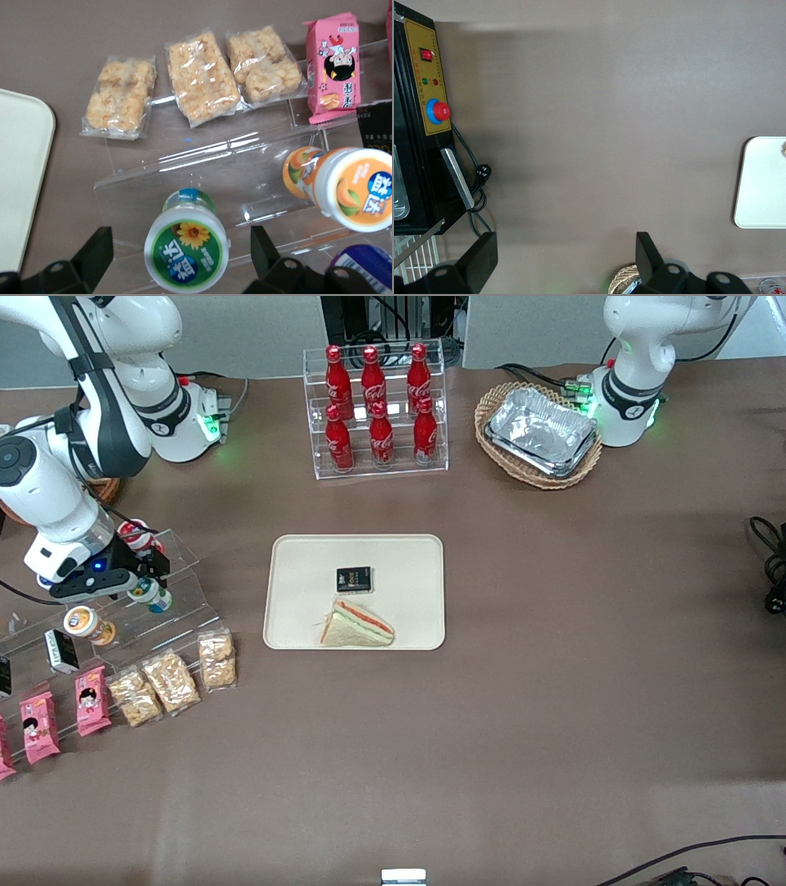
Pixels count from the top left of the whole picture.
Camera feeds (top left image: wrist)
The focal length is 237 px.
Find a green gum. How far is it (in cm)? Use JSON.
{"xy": [185, 247], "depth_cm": 14.9}
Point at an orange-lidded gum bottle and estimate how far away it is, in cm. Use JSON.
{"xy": [355, 187], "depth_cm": 14.9}
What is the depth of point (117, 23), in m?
0.31
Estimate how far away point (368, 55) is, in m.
0.32
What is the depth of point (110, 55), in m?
0.31
